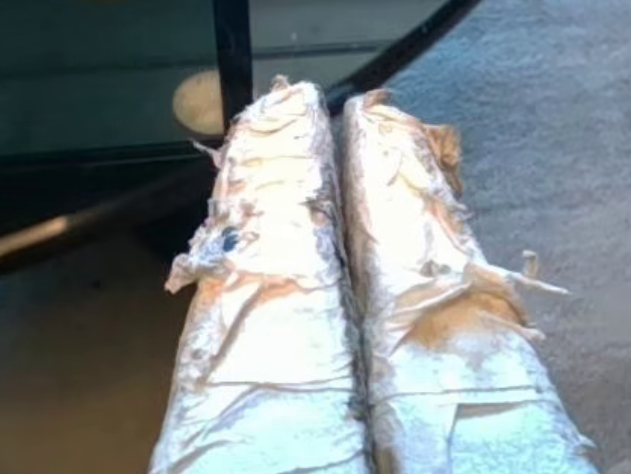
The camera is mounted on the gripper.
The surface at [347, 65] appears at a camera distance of 39.6 centimeters.
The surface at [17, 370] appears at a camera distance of 78.2 centimeters.
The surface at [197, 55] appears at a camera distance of 39.9 centimeters.
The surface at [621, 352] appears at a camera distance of 80.7 centimeters.
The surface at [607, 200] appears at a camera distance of 89.1 centimeters.
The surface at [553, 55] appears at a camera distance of 98.8 centimeters.
